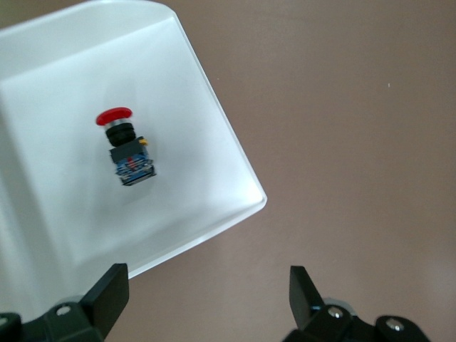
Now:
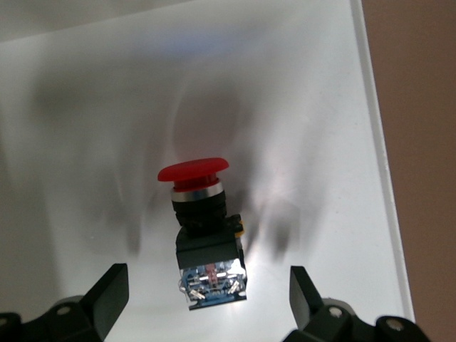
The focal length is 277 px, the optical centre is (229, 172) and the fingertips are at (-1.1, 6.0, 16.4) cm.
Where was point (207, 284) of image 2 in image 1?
[129, 168]
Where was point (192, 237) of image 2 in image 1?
[117, 146]
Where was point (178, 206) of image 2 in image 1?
[107, 132]
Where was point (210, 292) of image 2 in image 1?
[132, 172]
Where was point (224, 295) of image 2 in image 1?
[140, 172]
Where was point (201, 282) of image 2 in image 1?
[126, 168]
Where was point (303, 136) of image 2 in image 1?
[173, 95]
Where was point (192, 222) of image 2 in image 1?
[116, 137]
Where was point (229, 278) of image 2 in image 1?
[141, 163]
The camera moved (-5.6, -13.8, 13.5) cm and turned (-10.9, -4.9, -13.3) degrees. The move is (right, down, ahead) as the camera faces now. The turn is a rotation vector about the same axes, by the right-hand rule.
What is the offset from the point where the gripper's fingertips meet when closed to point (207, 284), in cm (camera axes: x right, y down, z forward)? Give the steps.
Same point in image 1: (129, 168)
Lens distortion: small
Corrected for the turn = (129, 168) rotated by (10.9, 4.9, 13.3) degrees = (162, 95)
Parallax in y = 95 - 284 = -189 px
Pixels from centre = 95 - 172 = -77 px
Depth = (focal length · move down - pixels from centre · move ahead) / parallax = (277 · (-13.8) - (-77) · 13.5) / (-189) = (-3822.6 - (-1039.5)) / (-189) = -2783.1 / (-189) = 14.7 cm
Right of the camera = (x - centre x) · depth / focal length = (207 - 229) · 14.7 / 277 = -1.2 cm
Down from the camera = (y - centre y) · depth / focal length = (284 - 172) · 14.7 / 277 = 5.9 cm
Offset = (right, down, depth) - fingertips = (-1.2, 5.9, 14.7) - (-1.1, 6.0, 16.4) = (-0.1, -0.1, -1.7) cm
Between the fingers? yes
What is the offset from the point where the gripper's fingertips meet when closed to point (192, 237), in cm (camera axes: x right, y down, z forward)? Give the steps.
Same point in image 1: (117, 146)
Lens distortion: small
Corrected for the turn = (117, 146) rotated by (10.9, 4.9, 13.3) degrees = (154, 70)
Parallax in y = 70 - 237 = -167 px
Pixels from centre = 70 - 172 = -102 px
Depth = (focal length · move down - pixels from centre · move ahead) / parallax = (277 · (-13.8) - (-102) · 13.5) / (-167) = (-3822.6 - (-1377)) / (-167) = -2445.6 / (-167) = 14.6 cm
Right of the camera = (x - centre x) · depth / focal length = (192 - 229) · 14.6 / 277 = -2.0 cm
Down from the camera = (y - centre y) · depth / focal length = (237 - 172) · 14.6 / 277 = 3.4 cm
Offset = (right, down, depth) - fingertips = (-2.0, 3.4, 14.6) - (-1.1, 6.0, 16.4) = (-0.9, -2.6, -1.8) cm
Between the fingers? no
